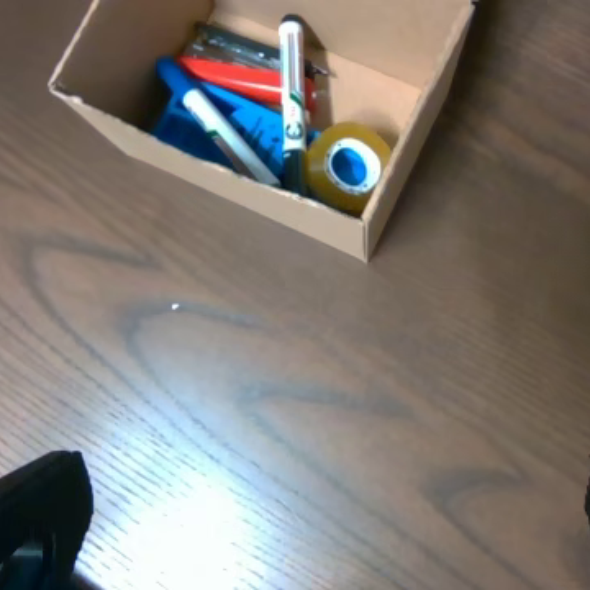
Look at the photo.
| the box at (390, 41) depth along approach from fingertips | 30.4 cm. |
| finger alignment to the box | Right 3.5 cm, then up 7.6 cm. |
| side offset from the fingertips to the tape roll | Right 0.9 cm. |
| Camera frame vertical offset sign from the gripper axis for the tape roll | Up. |
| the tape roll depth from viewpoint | 33.5 cm. |
